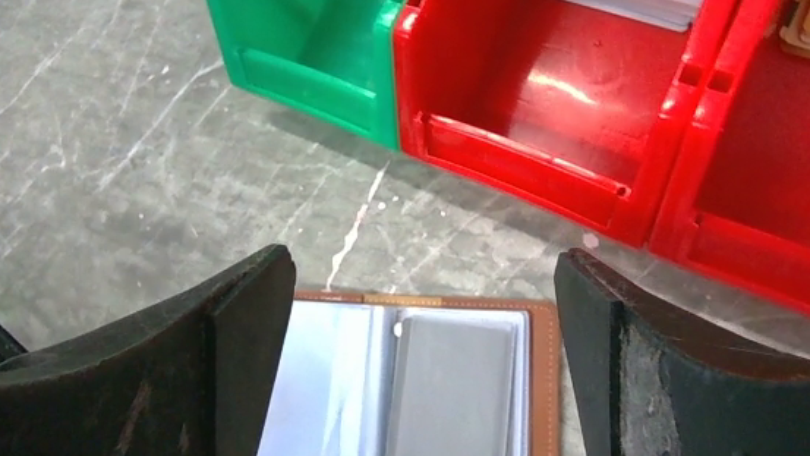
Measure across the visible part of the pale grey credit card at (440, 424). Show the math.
Real span ≈ 5.5 cm
Edge pixels: (390, 419), (506, 432)
Apparent span = √((506 − 390)² + (432 − 419)²) = 117 px
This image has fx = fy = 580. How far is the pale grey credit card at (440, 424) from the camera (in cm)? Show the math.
Depth = focal length × real span ÷ apparent span = 580 × 5.5 ÷ 117 = 27.3 cm
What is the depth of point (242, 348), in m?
0.116
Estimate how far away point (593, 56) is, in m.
0.287
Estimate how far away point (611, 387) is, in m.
0.103
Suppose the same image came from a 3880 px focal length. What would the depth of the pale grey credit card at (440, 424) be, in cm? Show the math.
Depth = focal length × real span ÷ apparent span = 3880 × 5.5 ÷ 117 = 182.4 cm
